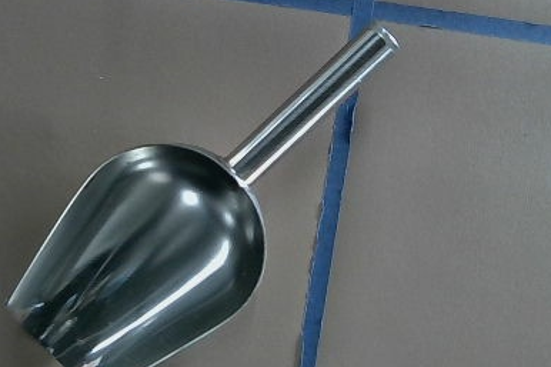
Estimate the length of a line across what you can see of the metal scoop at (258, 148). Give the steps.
Real size ≈ 23.6 cm
Opposite edges: (53, 354), (380, 27)
Apparent size = √((380 - 53)² + (354 - 27)²) = 462 px
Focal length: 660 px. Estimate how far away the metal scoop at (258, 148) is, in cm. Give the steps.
Distance from the camera = focal length · real size / apparent size = 660 · 23.6 / 462 = 33.7 cm
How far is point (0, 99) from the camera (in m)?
0.362
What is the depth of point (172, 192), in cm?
32.5
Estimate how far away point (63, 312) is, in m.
0.343
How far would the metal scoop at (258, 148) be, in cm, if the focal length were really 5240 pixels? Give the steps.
Distance from the camera = focal length · real size / apparent size = 5240 · 23.6 / 462 = 267.7 cm
